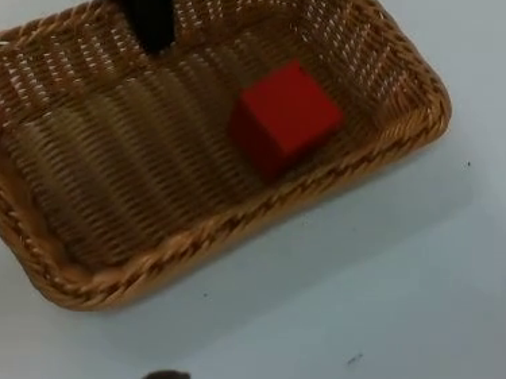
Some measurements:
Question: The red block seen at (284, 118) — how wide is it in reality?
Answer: From the image, the width of the red block seen at (284, 118) is estimated at 65 mm.

